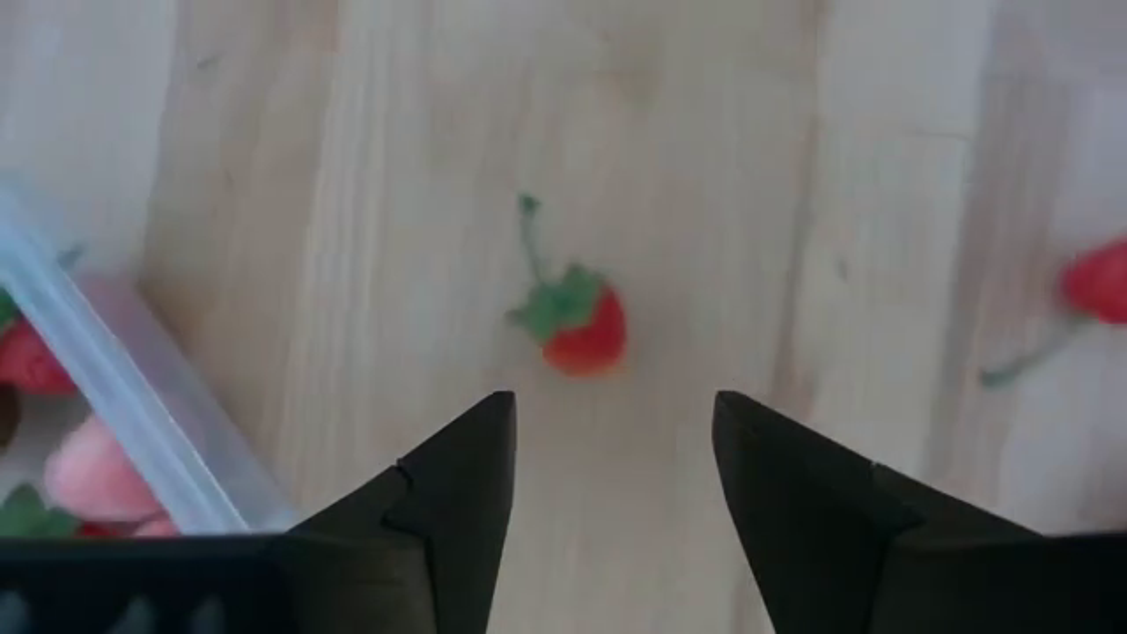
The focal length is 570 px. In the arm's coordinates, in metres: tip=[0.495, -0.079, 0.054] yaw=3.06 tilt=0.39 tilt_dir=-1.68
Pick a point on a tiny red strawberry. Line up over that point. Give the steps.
Tiny red strawberry: pixel (585, 330)
Going straight down, the gripper lands at: (601, 396)
Gap right in the image: about -0.005 m
Gap up in the image: about 0.019 m
Image right, in the arm's axes = (cos(yaw), sin(yaw)) = (cos(3.06), sin(3.06)) = (-0.997, 0.082)
Image up, in the arm's axes = (-sin(yaw), cos(yaw)) = (-0.082, -0.997)
Move = gap right * image right + gap up * image up = -0.005 * (-0.997, 0.082) + 0.019 * (-0.082, -0.997) = (0.003, -0.019) m
New position = tip + move = (0.495, -0.079) + (0.003, -0.019) = (0.498, -0.098) m
Distance to move = sqrt(0.003^2 + (-0.019)^2) = 0.019 m
Lined up before moving (within 0.02 m)? 0.019 < 0.02, so yes
